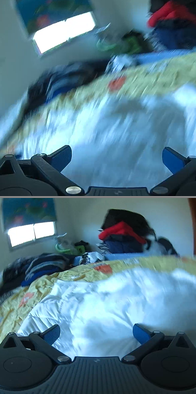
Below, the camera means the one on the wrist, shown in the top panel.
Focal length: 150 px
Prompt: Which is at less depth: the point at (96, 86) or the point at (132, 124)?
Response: The point at (132, 124).

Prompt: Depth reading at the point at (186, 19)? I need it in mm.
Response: 1091 millimetres.

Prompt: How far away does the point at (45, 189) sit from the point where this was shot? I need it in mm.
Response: 53 millimetres.

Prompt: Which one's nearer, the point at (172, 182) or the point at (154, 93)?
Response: The point at (172, 182).

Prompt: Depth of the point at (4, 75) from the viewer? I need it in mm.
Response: 1783 millimetres.

